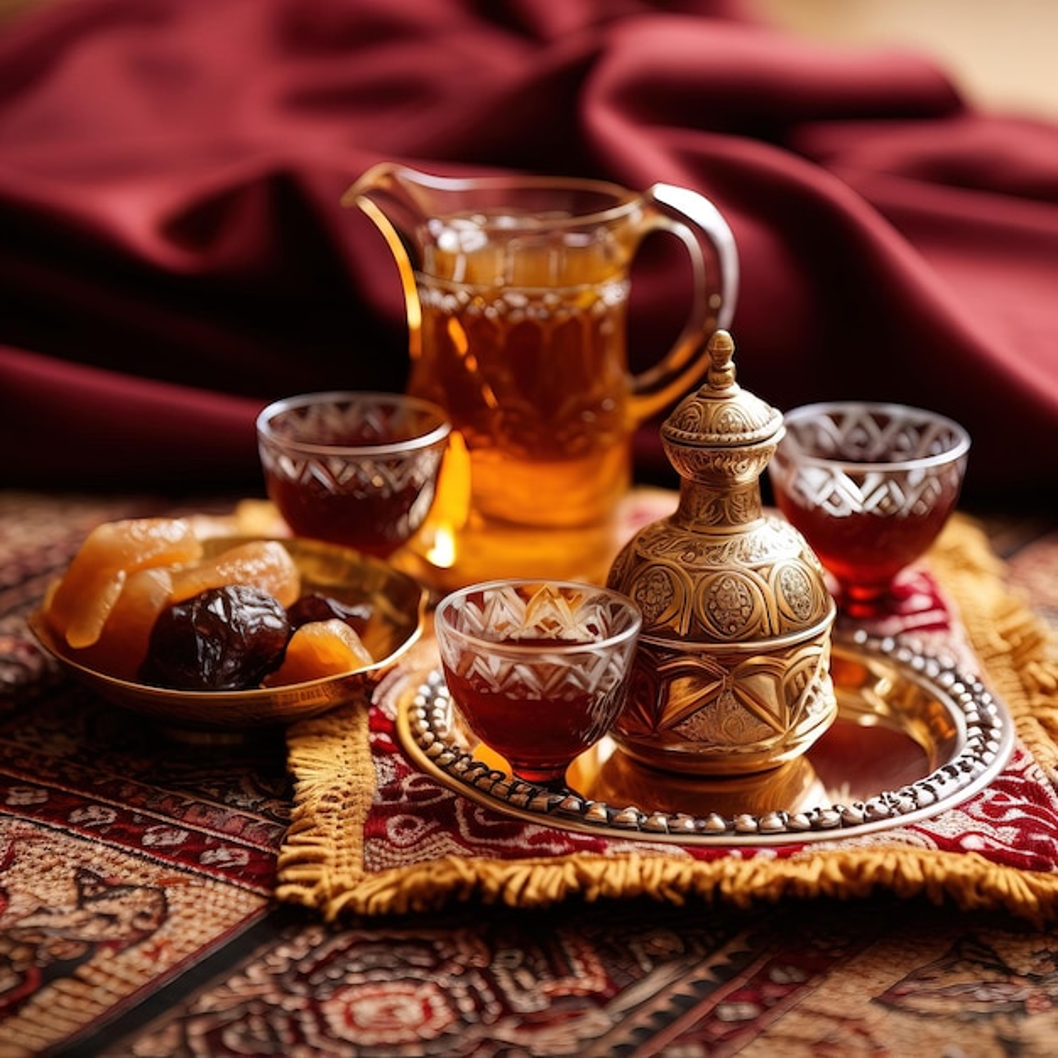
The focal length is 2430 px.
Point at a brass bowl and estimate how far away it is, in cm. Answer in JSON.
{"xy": [289, 698], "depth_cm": 83.3}
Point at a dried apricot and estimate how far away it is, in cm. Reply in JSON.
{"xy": [114, 570], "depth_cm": 85.5}
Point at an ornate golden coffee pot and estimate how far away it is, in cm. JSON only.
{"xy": [725, 602], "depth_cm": 79.8}
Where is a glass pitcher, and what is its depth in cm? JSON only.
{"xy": [538, 352], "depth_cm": 97.0}
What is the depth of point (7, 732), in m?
0.881
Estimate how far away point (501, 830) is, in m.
0.782
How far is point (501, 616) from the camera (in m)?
0.822
